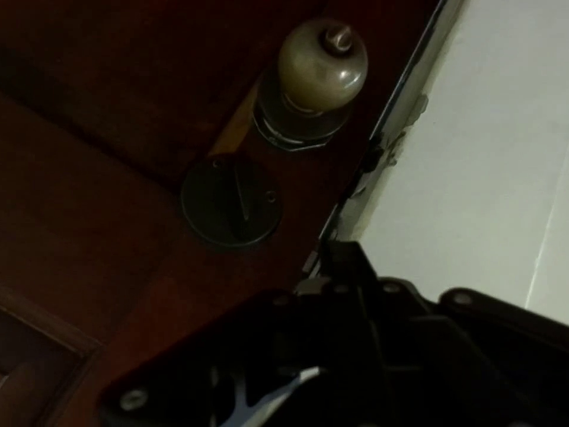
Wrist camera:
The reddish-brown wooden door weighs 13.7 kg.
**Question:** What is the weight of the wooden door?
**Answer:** The wooden door weighs 13.7 kg.

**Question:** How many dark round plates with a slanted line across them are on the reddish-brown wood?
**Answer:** There is one.

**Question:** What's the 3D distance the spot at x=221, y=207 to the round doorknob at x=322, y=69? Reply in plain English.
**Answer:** The spot at x=221, y=207 and the round doorknob at x=322, y=69 sit about 0.10m from each other.

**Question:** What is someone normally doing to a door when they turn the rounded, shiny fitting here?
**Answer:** Opening

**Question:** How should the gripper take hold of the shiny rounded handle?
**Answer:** Grip it firmly around the sides, then twist gently.

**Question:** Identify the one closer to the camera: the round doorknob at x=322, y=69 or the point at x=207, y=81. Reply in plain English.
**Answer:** Between the round doorknob at x=322, y=69 and the point at x=207, y=81, the lens is nearest to the round doorknob at x=322, y=69.

